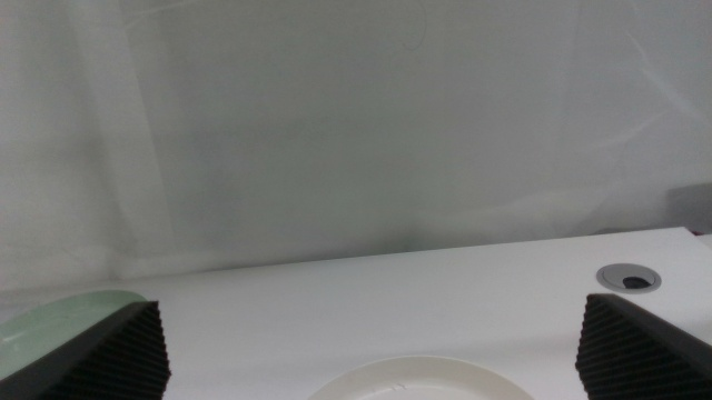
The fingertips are 20.3 centimeters off the table.
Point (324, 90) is 20.8 centimeters above the table.
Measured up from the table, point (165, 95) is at 22.5 centimeters.
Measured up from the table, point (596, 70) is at 18.6 centimeters.
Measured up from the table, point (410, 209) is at 4.8 centimeters.
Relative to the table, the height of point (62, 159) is 16.8 centimeters.
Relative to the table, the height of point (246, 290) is 0.0 centimeters.
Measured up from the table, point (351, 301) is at 0.0 centimeters.
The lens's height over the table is 27.4 centimeters.
